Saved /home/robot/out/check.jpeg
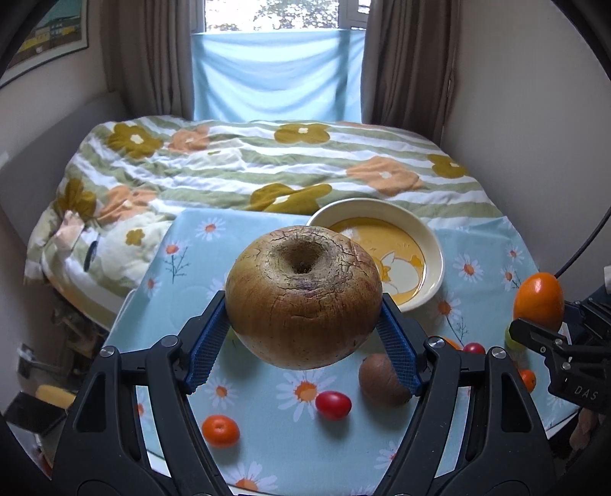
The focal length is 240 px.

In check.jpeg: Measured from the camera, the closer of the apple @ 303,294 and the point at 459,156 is the apple @ 303,294.
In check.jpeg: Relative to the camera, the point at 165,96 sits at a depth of 112.6 cm.
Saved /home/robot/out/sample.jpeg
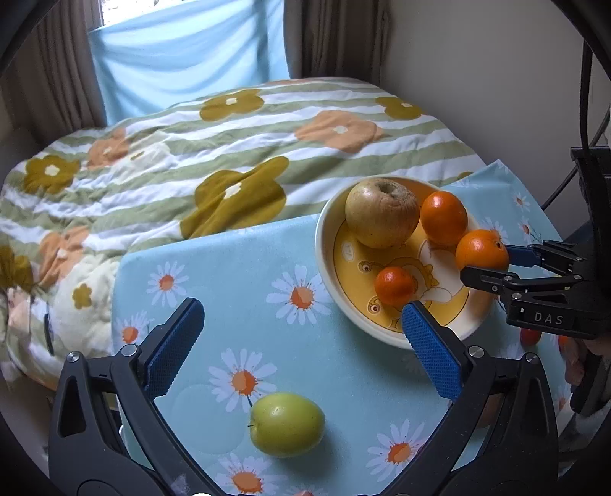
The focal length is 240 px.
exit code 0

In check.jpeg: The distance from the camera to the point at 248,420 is 17.5 cm.
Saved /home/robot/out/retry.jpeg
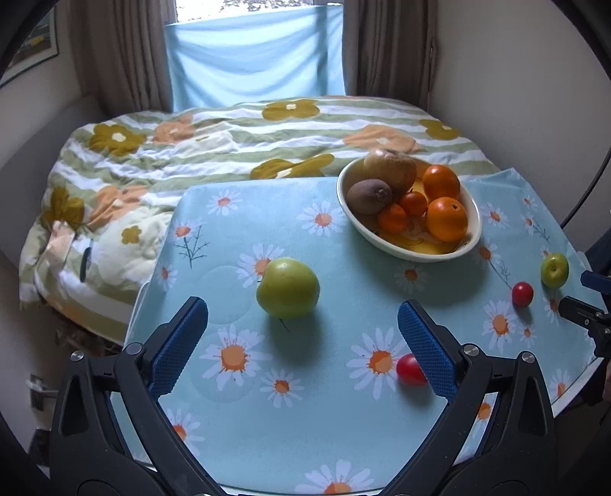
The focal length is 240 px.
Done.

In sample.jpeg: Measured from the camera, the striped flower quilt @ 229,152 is 65.2 cm away.
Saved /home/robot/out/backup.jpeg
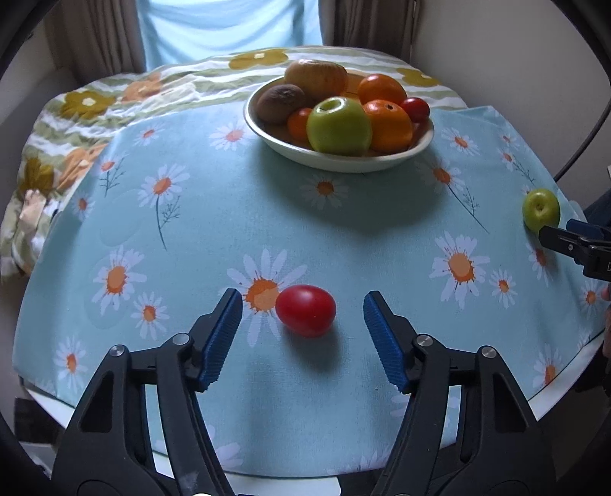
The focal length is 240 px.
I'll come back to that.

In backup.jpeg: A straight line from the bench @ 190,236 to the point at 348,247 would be 12.3 cm long.
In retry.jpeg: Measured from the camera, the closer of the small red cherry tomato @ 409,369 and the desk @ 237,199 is the small red cherry tomato.
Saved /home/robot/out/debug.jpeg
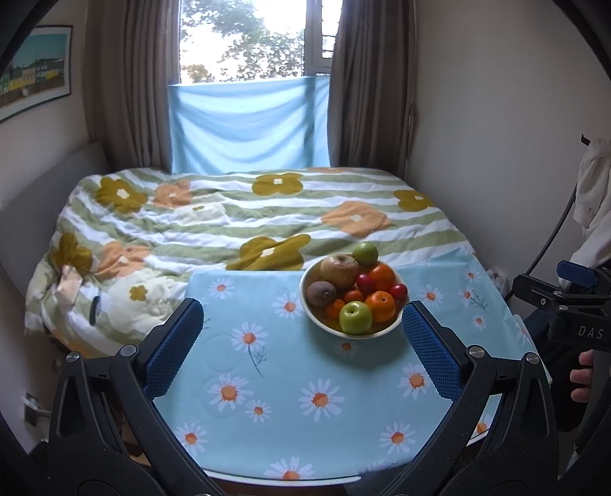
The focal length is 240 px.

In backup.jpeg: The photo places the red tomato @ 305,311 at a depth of 12.1 cm.
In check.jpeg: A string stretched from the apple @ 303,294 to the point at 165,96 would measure 163.3 cm.
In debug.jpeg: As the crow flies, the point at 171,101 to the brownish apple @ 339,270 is 158.6 cm.
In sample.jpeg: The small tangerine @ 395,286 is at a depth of 18.2 cm.
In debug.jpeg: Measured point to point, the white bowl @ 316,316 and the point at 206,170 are 150.6 cm apart.
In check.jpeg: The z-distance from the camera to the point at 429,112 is 122.0 cm.
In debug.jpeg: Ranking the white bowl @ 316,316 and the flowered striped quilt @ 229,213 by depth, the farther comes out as the flowered striped quilt.
